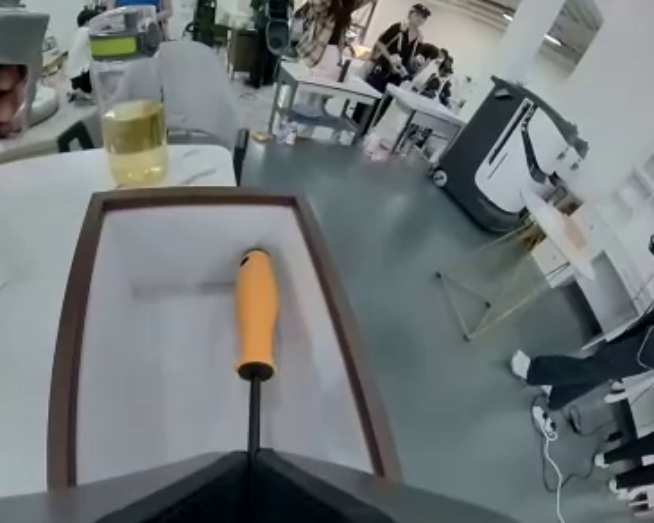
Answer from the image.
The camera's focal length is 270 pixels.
### which is nearer, the point at <52, 122> or the point at <246, 77>
the point at <52, 122>

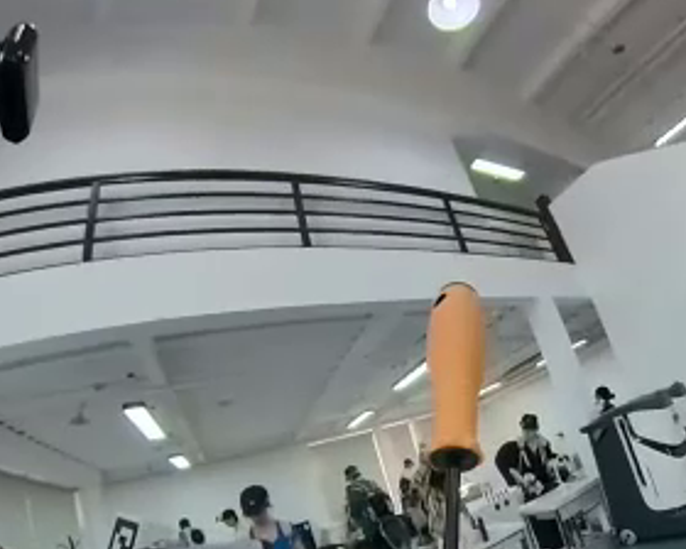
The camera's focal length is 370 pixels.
### which is nearer, the point at <162, 403> or the orange handle at <452, 373>
the orange handle at <452, 373>

